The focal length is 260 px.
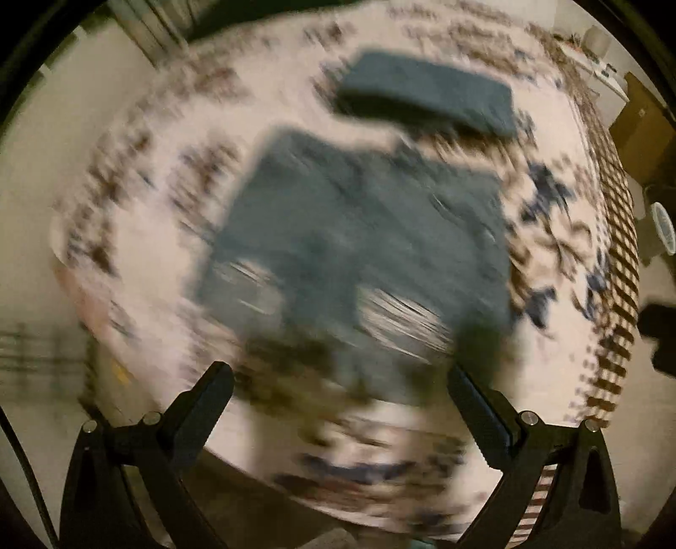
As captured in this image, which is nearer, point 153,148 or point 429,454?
point 429,454

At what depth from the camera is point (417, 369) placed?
272 millimetres

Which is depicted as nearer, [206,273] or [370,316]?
[370,316]

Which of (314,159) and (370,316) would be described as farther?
(314,159)

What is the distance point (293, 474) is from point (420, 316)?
287 mm

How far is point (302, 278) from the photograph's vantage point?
0.300m

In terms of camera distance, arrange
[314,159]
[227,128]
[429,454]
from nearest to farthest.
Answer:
[429,454] → [314,159] → [227,128]

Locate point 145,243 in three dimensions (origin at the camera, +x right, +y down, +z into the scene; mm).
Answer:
(-369, -81, 390)

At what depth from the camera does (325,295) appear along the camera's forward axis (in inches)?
11.32

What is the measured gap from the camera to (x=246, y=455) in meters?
0.315

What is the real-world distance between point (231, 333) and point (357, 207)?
9.39 inches

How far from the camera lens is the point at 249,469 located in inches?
12.22

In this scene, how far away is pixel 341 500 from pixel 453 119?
0.591m

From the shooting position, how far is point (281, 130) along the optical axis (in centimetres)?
37.1

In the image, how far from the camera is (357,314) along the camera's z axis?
0.914 ft

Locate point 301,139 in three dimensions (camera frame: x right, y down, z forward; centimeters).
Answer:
(-5.5, -21.5, 33.8)

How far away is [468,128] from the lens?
315 millimetres

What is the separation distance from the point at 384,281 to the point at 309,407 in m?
0.188

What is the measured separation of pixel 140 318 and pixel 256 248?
0.286 meters

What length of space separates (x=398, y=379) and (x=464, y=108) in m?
0.409

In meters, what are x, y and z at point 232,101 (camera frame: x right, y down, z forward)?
(-0.239, -0.409, 0.435)

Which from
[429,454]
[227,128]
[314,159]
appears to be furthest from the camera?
[227,128]

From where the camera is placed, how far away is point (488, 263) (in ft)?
0.923
